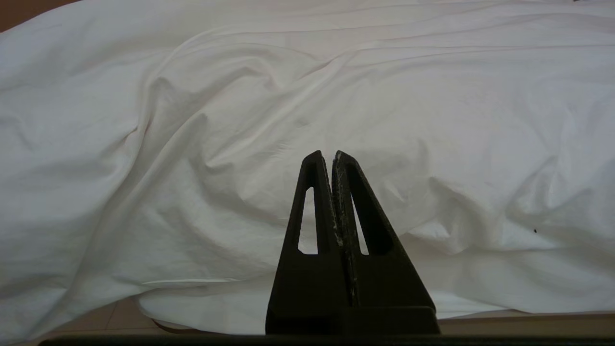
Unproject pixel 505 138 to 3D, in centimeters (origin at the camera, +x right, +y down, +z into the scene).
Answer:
(20.3, -3.7, 31.9)

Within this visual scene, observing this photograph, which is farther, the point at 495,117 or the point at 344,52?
the point at 344,52

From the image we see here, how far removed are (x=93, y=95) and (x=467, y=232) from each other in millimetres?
403

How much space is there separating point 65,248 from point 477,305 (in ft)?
1.758

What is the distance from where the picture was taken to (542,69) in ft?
1.246

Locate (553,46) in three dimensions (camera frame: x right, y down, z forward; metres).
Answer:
(0.322, -0.169, 0.404)

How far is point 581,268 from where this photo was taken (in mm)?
427

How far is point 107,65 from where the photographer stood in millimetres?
343

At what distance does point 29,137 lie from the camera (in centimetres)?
29.0

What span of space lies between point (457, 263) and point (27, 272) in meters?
0.494

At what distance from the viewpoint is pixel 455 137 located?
12.40 inches

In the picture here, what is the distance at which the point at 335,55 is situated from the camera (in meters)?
0.394

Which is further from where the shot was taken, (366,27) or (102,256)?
(366,27)

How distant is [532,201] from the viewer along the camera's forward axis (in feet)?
1.007

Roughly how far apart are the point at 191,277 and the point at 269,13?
40.3cm

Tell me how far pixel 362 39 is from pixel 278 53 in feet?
0.454

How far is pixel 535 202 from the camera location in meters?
0.308

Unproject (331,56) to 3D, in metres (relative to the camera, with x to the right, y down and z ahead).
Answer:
(0.029, -0.149, 0.392)

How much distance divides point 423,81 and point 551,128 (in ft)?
0.468

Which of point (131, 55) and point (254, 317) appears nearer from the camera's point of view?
point (131, 55)

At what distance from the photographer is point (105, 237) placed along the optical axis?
0.338m
